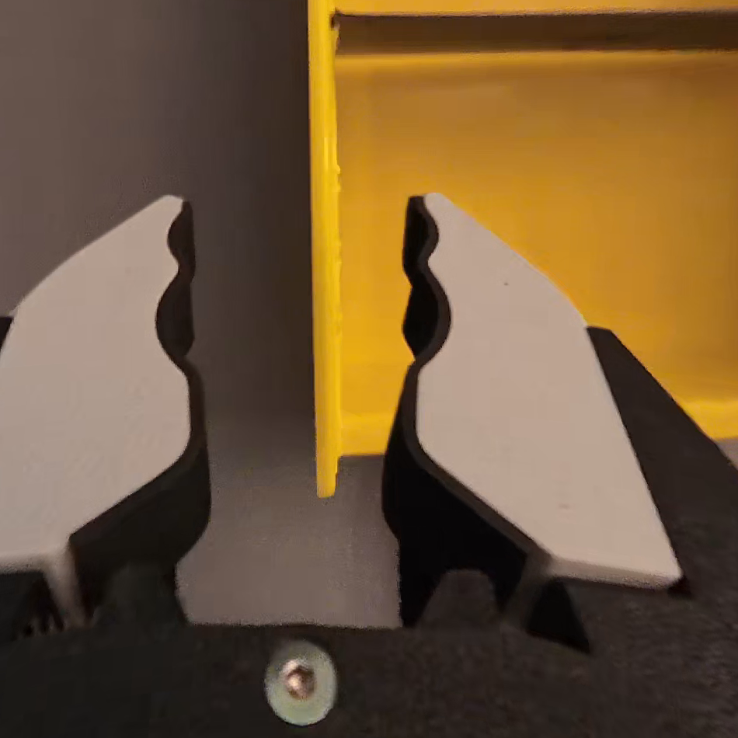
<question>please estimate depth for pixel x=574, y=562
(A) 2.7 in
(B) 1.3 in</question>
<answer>(A) 2.7 in</answer>
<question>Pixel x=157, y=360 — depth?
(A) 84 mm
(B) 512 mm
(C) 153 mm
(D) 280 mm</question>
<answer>(A) 84 mm</answer>
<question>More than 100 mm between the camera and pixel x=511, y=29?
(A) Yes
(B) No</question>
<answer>(A) Yes</answer>
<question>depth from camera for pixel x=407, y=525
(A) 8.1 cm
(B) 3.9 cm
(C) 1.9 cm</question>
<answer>(A) 8.1 cm</answer>
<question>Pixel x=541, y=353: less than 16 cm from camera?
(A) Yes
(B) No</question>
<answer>(A) Yes</answer>
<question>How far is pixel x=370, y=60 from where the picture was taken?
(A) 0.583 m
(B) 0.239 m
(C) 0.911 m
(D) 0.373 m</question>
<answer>(B) 0.239 m</answer>
